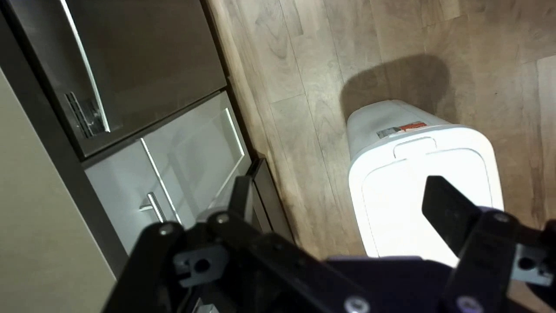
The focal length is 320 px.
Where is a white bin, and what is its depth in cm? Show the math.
Pixel: (408, 146)
Edge pixels: (349, 185), (499, 180)
Apparent size = √((499 - 349)² + (185 - 180)²) = 150 px
Actual size ≈ 31.6 cm
Distance = focal length × actual size / apparent size = 320 × 31.6 / 150 = 67.4 cm
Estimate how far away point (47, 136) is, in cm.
40.9
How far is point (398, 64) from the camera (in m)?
1.17
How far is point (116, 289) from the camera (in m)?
0.08
